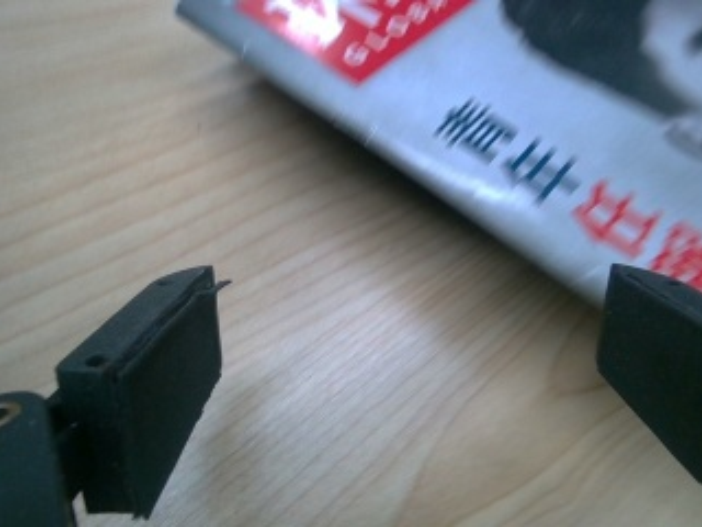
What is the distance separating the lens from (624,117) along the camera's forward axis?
143 millimetres

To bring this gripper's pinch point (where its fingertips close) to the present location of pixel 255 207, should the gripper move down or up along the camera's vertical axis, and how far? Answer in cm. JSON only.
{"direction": "up", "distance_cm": 2.5}

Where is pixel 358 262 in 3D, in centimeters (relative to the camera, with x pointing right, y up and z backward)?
(0.2, 0.0, -15.0)

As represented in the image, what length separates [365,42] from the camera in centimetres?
15.7

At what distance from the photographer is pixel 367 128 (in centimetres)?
14.8

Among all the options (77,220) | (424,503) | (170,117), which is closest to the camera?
(424,503)

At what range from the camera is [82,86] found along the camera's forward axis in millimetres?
179

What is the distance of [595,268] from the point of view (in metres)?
0.119

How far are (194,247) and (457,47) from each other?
0.349 feet

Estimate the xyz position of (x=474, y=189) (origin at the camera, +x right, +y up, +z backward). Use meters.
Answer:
(0.037, 0.022, -0.140)

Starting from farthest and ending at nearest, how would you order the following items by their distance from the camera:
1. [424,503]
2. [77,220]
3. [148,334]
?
[77,220] > [424,503] > [148,334]

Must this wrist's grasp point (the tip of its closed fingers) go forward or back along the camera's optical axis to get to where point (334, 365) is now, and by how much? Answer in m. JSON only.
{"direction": "forward", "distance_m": 0.019}

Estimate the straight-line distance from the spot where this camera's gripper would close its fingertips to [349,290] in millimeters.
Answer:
34

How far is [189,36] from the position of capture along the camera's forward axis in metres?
0.201

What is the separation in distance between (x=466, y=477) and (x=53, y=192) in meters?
0.151

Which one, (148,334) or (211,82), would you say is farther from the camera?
(211,82)

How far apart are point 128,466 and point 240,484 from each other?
58mm

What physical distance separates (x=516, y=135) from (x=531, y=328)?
5.9cm

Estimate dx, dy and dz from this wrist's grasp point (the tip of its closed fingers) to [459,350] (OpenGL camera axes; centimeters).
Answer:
(1.9, -1.9, -2.5)

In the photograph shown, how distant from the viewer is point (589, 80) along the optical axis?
5.81 inches

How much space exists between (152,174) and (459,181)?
101 mm

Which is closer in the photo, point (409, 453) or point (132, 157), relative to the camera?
point (409, 453)

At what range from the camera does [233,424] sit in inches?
4.74

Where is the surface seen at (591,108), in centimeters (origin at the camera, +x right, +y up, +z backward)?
(7.4, 4.8, -14.5)

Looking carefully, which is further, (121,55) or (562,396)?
(121,55)

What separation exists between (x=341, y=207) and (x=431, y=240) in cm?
3.2

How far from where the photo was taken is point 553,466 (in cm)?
12.3
